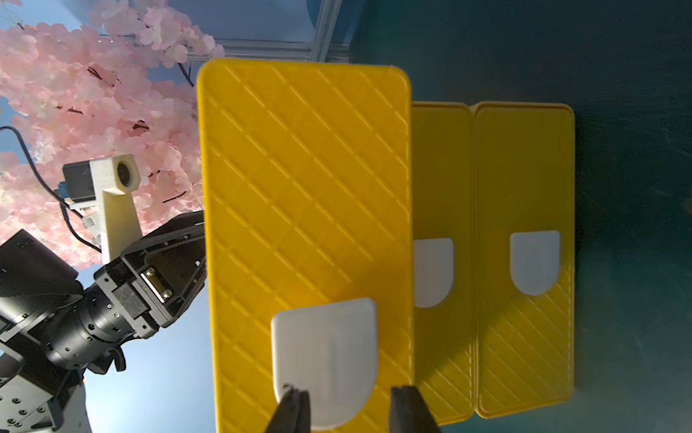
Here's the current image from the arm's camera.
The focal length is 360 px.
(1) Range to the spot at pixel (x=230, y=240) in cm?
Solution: About 11.6 cm.
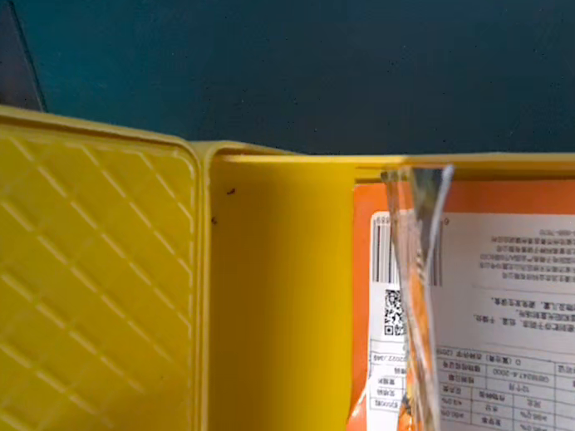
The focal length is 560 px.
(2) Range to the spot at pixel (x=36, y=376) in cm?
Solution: About 14.6 cm.
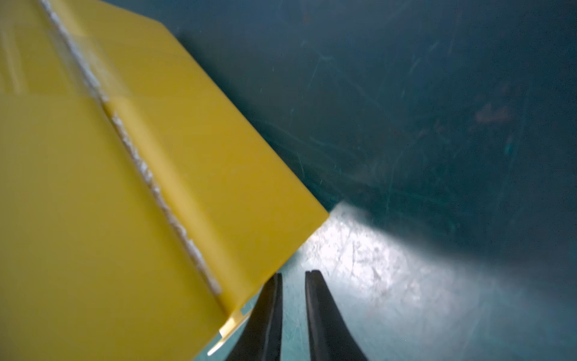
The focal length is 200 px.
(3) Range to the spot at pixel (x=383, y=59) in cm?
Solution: About 9.3 cm.
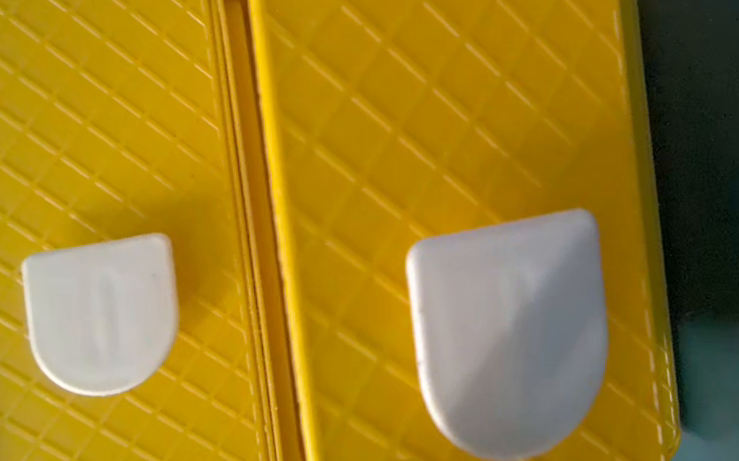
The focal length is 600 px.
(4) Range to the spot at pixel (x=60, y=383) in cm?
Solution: About 17.4 cm.
